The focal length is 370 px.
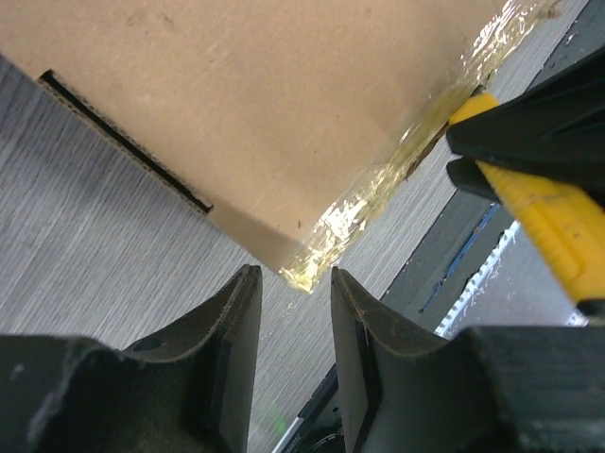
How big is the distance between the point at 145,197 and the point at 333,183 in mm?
91

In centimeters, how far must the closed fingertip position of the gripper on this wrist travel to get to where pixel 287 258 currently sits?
1.0

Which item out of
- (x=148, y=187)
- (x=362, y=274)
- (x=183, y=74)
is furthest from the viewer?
(x=362, y=274)

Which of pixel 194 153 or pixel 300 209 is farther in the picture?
pixel 300 209

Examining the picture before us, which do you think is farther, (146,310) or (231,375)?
(146,310)

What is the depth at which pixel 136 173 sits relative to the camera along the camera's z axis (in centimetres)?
17.0

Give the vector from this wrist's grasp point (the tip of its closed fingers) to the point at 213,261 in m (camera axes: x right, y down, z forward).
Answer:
(-0.048, 0.001, 0.061)

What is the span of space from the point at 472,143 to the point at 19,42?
148 mm

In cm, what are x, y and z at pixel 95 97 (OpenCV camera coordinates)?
(-5.5, -3.5, 9.8)

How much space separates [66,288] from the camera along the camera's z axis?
17.4 centimetres

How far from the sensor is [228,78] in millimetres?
115

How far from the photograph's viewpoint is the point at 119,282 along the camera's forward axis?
7.36 inches

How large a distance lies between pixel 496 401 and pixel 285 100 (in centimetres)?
11.5

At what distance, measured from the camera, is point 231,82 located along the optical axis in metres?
0.12

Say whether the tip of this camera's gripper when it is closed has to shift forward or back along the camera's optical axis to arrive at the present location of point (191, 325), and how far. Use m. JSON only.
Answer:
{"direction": "back", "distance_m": 0.063}

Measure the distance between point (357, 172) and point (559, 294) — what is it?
519mm

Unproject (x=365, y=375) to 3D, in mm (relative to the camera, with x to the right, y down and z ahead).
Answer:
(12, 28, 71)

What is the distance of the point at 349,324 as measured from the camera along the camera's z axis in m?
0.09

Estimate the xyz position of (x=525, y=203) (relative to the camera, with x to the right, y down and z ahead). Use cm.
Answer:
(8.0, -0.9, 13.3)

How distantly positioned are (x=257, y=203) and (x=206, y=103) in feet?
0.13

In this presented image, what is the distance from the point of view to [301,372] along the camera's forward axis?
293mm

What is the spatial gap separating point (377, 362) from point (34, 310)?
176mm

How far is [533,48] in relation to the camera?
282mm

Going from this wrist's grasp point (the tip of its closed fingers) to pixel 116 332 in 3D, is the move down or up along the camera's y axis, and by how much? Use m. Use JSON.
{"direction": "down", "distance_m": 0.038}

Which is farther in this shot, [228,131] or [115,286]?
[115,286]

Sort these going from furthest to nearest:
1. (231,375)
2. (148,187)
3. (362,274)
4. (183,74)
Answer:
1. (362,274)
2. (148,187)
3. (183,74)
4. (231,375)

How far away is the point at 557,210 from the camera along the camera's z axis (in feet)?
0.41
